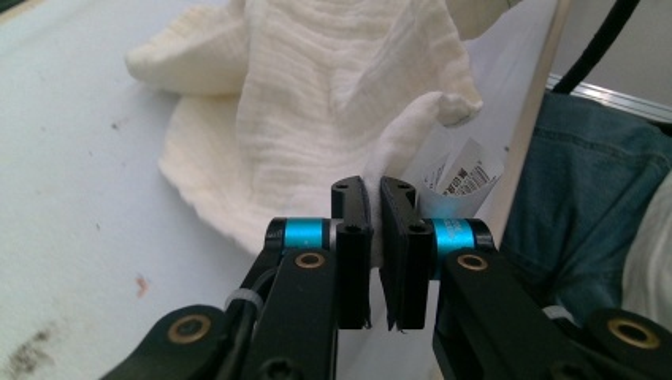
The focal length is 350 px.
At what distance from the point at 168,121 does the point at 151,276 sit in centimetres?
12.3

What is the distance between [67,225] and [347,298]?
0.689 feet

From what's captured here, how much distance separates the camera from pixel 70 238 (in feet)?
0.663

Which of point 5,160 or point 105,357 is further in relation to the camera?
point 5,160

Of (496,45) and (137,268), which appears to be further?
(496,45)

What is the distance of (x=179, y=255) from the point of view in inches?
7.50

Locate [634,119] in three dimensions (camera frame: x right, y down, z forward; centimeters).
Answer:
(28.9, -6.8, 33.1)

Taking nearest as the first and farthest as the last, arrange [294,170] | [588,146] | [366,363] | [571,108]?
1. [366,363]
2. [294,170]
3. [588,146]
4. [571,108]

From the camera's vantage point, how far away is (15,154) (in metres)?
0.246

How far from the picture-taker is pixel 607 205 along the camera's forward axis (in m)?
0.291

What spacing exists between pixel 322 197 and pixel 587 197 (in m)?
0.258

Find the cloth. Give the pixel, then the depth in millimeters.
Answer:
(317, 102), 198 millimeters

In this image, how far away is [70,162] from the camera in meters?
0.238

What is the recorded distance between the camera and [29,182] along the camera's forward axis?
230 mm

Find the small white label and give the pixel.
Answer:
(454, 170)

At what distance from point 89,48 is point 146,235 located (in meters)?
0.236

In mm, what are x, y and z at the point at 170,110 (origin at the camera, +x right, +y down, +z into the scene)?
(-127, -61, 262)

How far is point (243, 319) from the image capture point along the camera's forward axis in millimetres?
62

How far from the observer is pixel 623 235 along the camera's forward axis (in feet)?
0.894
